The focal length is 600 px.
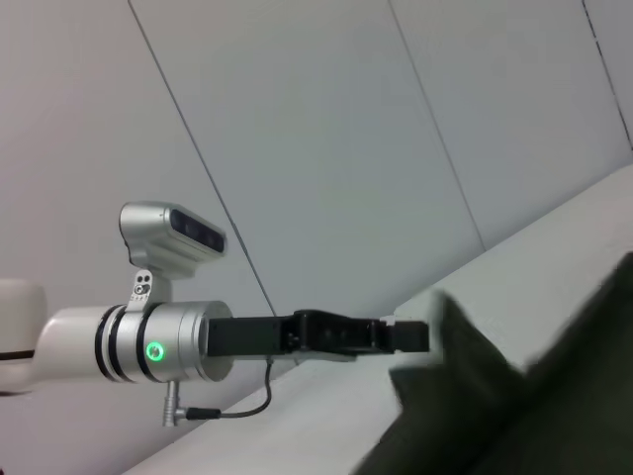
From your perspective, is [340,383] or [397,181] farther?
[397,181]

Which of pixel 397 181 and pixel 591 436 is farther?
pixel 397 181

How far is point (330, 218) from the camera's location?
3.025 ft

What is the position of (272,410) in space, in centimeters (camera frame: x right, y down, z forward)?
(-6.2, 21.3, 75.5)

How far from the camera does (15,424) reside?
2.487 ft

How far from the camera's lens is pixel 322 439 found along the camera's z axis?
0.622 meters

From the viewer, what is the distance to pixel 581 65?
3.658ft

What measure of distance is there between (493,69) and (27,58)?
0.721 meters

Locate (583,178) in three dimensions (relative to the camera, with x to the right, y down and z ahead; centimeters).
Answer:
(48.8, -11.5, 113.0)

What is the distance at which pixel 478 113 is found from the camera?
102.9 cm

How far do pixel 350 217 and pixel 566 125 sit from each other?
471mm

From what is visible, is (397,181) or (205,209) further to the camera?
(397,181)

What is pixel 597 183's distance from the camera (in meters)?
1.119

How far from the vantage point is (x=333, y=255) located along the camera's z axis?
0.926m

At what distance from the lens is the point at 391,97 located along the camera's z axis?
958 millimetres

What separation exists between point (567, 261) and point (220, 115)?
20.27 inches

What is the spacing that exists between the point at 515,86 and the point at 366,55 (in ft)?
0.974

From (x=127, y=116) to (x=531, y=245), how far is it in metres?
0.622

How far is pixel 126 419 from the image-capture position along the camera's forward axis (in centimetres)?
80.8

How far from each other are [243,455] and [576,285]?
43.3cm

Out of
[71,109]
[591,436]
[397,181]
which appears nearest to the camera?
[591,436]

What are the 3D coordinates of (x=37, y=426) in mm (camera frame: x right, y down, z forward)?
(-362, 236, 768)

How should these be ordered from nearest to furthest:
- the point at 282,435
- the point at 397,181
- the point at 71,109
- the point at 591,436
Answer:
the point at 591,436
the point at 282,435
the point at 71,109
the point at 397,181
